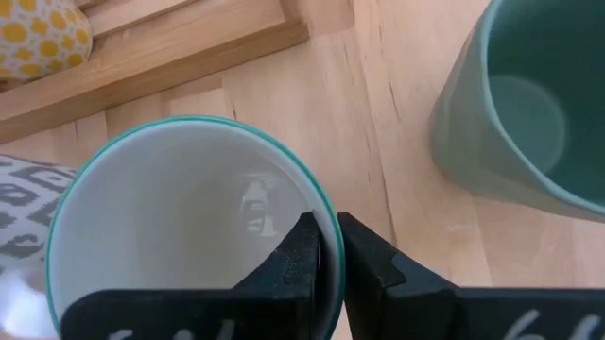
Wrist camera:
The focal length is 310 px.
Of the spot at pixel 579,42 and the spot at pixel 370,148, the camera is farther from the spot at pixel 370,148.
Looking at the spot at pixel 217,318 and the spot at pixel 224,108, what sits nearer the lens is the spot at pixel 217,318.
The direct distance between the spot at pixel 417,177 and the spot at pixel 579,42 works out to 9.1cm.
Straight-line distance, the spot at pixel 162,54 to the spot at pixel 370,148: 13.7cm.
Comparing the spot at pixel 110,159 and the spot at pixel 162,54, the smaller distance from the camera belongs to the spot at pixel 110,159.
